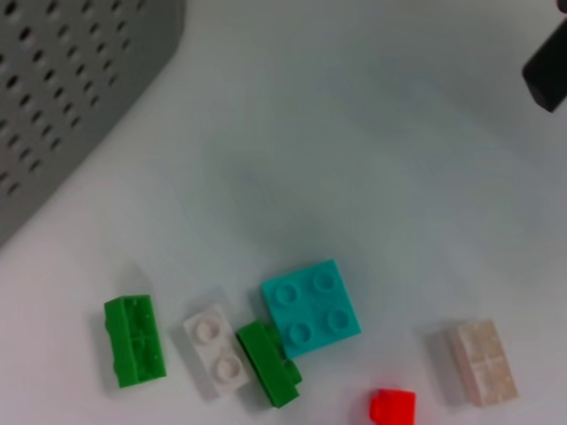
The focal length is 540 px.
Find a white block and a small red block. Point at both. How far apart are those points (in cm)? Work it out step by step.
White block: pixel (209, 331), depth ≈ 20.1 cm
Small red block: pixel (392, 406), depth ≈ 19.8 cm
Difference across the image ≈ 7.2 cm
Depth difference = 20.1 - 19.8 = 0.3 cm
Distance = sqrt(difference across the image^2 + depth difference^2) = sqrt(7.2^2 + 0.3^2) = 7.2 cm
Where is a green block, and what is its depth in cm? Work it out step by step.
Location: (130, 322)
Opposite edges: (124, 297), (142, 382)
Apparent span = sqrt((142 - 124)^2 + (382 - 297)^2) = 87 px
Physical span ≈ 3.1 cm
Depth = focal length * physical span / apparent span = 540 * 3.1 / 87 = 19.2 cm
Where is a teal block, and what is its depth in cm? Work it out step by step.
Location: (307, 301)
Opposite edges: (296, 271), (324, 345)
Apparent span = sqrt((324 - 296)^2 + (345 - 271)^2) = 79 px
Physical span ≈ 3.0 cm
Depth = focal length * physical span / apparent span = 540 * 3.0 / 79 = 20.5 cm
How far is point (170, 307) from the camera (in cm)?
21.0
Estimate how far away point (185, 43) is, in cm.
23.9
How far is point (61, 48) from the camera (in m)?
0.155
